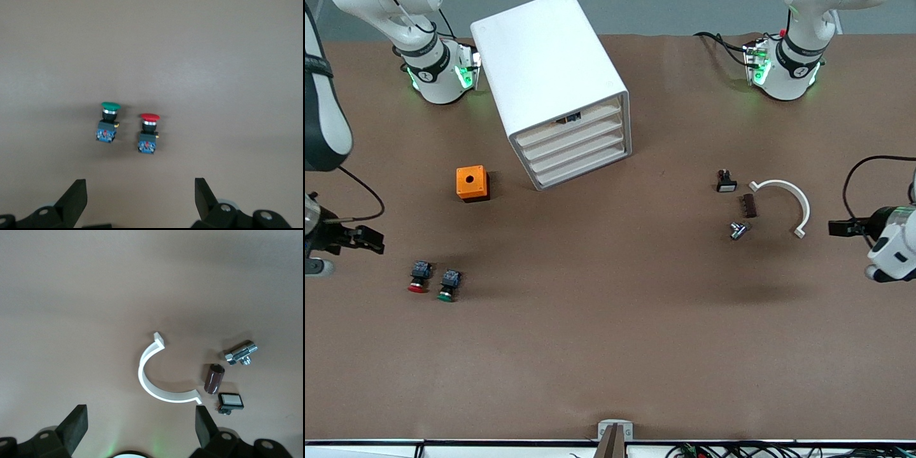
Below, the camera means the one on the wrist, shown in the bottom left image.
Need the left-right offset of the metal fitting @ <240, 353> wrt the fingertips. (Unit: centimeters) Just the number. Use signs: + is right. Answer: 17.5
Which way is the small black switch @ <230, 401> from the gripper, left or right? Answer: right
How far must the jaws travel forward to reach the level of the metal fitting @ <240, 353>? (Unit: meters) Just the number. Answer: 0.185
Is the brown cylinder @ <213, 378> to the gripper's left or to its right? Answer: right
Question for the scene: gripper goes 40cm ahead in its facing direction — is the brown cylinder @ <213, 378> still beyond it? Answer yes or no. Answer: No
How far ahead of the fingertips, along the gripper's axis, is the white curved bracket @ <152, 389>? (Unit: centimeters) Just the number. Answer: 24.1
